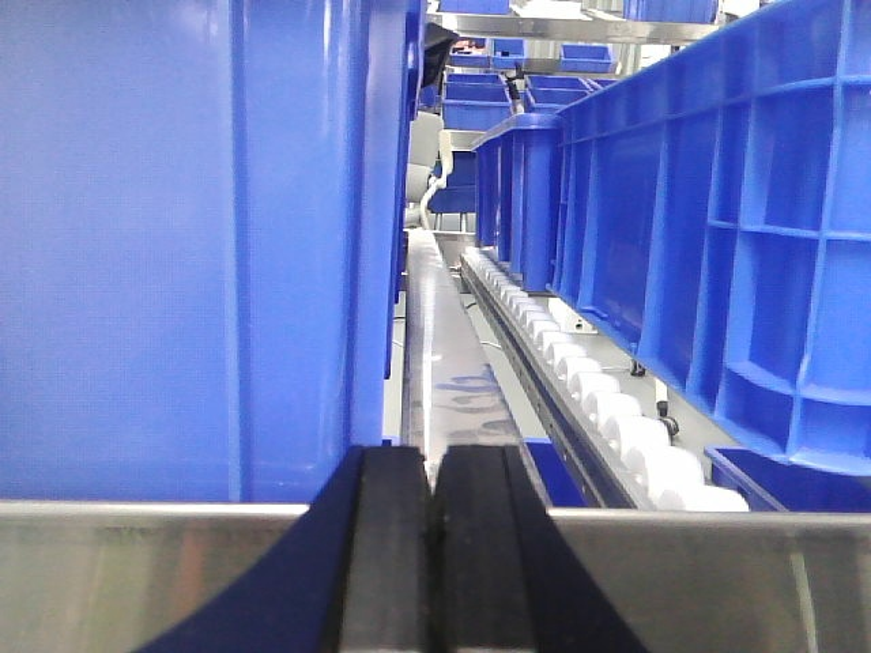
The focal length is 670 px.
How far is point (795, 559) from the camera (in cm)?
19.9
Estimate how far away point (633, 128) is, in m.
0.41
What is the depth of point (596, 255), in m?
0.48
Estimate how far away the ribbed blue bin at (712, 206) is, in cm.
28.3
